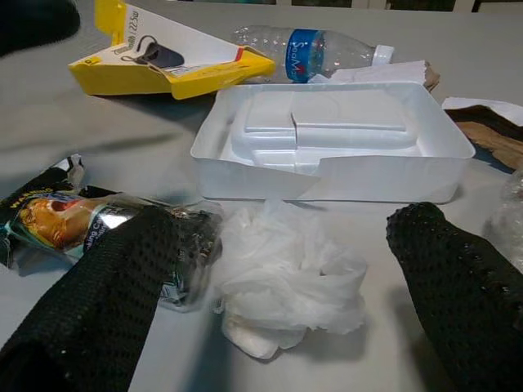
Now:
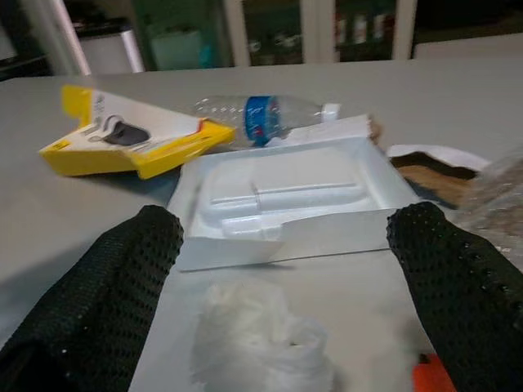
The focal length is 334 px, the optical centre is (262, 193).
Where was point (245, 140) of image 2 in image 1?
[284, 77]
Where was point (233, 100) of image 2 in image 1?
[276, 31]
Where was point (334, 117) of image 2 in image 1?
[385, 61]
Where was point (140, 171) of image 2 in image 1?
[174, 92]
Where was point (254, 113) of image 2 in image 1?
[298, 48]
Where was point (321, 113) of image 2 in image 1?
[371, 56]
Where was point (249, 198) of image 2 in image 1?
[286, 130]
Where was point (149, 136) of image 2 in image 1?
[183, 61]
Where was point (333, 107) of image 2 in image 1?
[385, 51]
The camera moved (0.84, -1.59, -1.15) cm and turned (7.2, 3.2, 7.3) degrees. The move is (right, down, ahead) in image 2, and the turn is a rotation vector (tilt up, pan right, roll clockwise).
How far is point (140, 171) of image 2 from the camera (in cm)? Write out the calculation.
Same point in image 1: (174, 92)
Lens distortion: small
Corrected for the turn = (174, 92) rotated by (-7.2, -3.2, -7.3) degrees = (147, 148)
Disparity in y = 148 − 171 = -23 px
Pixels from centre = 148 − 193 = -45 px
Depth = (focal length × move down − pixels from centre × move ahead) ÷ disparity = (334 × (-1.59) − (-45) × (-1.15)) ÷ (-23) = (-531.06 − 51.75) ÷ (-23) = -582.81 ÷ (-23) = 25.3 cm
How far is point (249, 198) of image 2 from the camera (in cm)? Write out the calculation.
Same point in image 1: (286, 130)
Lens distortion: small
Corrected for the turn = (286, 130) rotated by (-7.2, -3.2, -7.3) degrees = (262, 171)
Disparity in y = 171 − 198 = -27 px
Pixels from centre = 171 − 193 = -22 px
Depth = (focal length × move down − pixels from centre × move ahead) ÷ disparity = (334 × (-1.59) − (-22) × (-1.15)) ÷ (-27) = (-531.06 − 25.3) ÷ (-27) = -556.36 ÷ (-27) = 20.6 cm
